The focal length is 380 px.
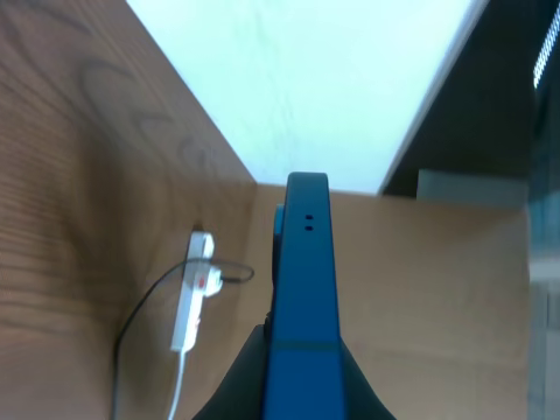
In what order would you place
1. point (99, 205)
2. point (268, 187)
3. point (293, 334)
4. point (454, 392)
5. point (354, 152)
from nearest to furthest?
point (293, 334) < point (99, 205) < point (354, 152) < point (454, 392) < point (268, 187)

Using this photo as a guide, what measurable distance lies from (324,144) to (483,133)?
1.349ft

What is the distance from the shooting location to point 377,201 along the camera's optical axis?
1.06 metres

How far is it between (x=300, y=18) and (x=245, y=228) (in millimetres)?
735

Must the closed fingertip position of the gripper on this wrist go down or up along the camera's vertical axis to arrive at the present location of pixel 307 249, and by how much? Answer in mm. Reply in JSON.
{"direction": "up", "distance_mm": 24}

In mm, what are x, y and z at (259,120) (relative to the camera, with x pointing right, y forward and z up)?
(-36, 689, 161)

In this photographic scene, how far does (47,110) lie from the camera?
329 millimetres

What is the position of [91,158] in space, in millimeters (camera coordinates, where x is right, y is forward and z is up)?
(-192, 394, 53)

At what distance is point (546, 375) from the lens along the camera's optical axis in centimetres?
271.0

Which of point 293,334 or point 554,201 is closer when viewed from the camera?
point 293,334

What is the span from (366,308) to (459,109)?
0.55 metres

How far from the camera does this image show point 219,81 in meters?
0.57

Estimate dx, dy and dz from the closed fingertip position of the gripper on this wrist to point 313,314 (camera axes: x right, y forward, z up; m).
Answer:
(0.003, -0.017, 0.012)

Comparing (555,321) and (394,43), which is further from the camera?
(555,321)

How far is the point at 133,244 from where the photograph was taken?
49.5cm

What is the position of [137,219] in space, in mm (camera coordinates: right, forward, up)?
(-183, 497, -13)

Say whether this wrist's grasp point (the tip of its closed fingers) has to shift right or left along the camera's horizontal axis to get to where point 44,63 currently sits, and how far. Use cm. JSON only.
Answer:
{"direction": "left", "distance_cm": 19.8}

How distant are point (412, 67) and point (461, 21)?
3.45 inches

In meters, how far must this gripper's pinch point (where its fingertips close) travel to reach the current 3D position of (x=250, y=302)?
0.99

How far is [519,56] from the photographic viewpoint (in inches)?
25.68

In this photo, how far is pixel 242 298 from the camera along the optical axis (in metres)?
1.07

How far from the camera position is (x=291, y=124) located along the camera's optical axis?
685 mm

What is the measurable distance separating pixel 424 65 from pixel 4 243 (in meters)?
0.46

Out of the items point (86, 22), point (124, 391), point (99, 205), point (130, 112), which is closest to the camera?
point (86, 22)

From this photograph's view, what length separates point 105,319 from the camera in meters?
0.45

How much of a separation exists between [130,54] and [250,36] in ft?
0.46

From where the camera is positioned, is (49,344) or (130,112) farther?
(130,112)
